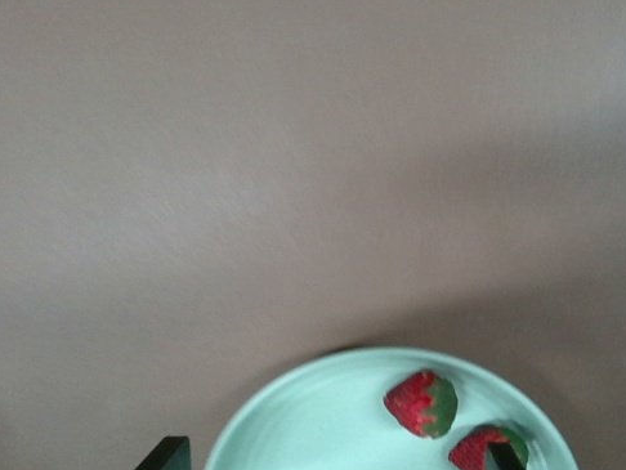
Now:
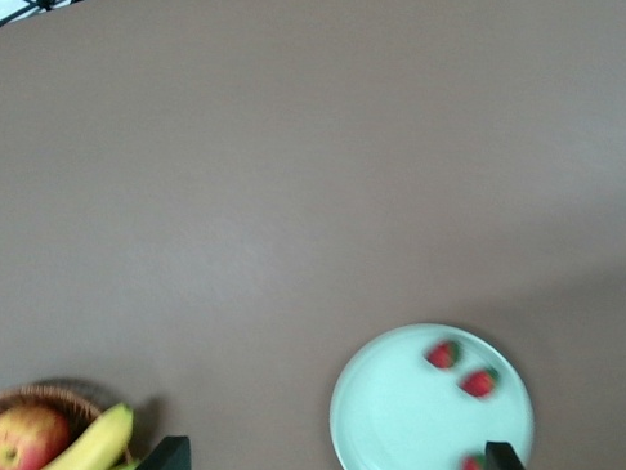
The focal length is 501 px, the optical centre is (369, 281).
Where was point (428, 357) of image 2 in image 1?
[393, 404]
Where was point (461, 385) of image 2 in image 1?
[456, 455]
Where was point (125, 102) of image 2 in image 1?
out of view
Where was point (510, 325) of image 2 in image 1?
[552, 339]
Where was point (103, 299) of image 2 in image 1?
out of view
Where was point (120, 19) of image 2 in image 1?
out of view
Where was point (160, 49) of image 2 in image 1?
out of view
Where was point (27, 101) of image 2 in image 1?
out of view
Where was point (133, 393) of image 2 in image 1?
out of view
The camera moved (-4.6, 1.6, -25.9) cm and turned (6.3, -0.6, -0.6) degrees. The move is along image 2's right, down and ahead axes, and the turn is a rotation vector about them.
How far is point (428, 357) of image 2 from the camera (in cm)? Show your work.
Match in image 1: (393, 404)
Lens distortion: small
Without the rotation = (393, 404) rotated by (-6.3, 0.6, 0.6) degrees = (398, 465)
Shift in y = 465 - 357 = 108 px
Pixels from centre = 465 - 281 = 184 px
Depth = (focal length · move down - pixels from centre · move ahead) / shift = (501 · 1.6 - 184 · (-25.9)) / 108 = (801.6 - (-4765.6)) / 108 = 5567.2 / 108 = 51.5 cm
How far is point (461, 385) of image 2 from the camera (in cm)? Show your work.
Match in image 1: (456, 455)
Lens distortion: small
Without the rotation = (456, 455) rotated by (-6.3, 0.6, 0.6) degrees = (463, 521)
Shift in y = 521 - 385 = 136 px
Pixels from centre = 521 - 281 = 240 px
Depth = (focal length · move down - pixels from centre · move ahead) / shift = (501 · 1.6 - 240 · (-25.9)) / 136 = (801.6 - (-6216)) / 136 = 7017.6 / 136 = 51.6 cm
